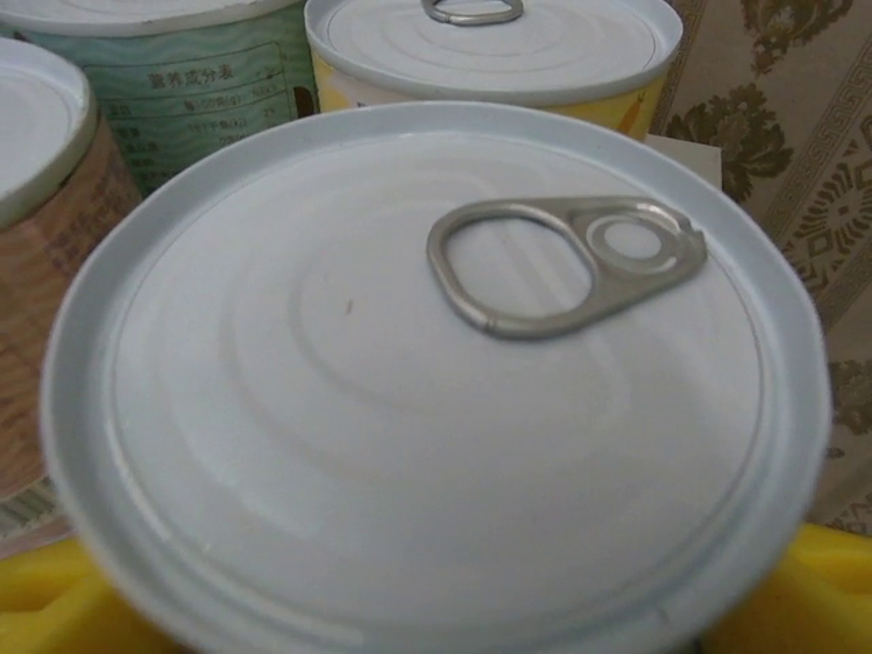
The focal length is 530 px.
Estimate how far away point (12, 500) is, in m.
0.083
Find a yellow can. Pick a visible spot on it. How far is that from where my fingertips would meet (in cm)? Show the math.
Where the fingertips would meet: pixel (446, 529), depth ≈ 9.3 cm
Yellow can: pixel (589, 60), depth ≈ 9.4 cm
Forward = object depth - fingertip depth = 9.4 - 9.3 = 0.1 cm
Right of the fingertips ≈ 2.5 cm
Down from the fingertips ≈ -8.3 cm
Straight-line distance = sqrt(forward^2 + right^2 + down^2) = sqrt(0.1^2 + 2.5^2 + (-8.3)^2) = 8.7 cm
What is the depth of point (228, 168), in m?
0.078
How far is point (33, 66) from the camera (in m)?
0.088
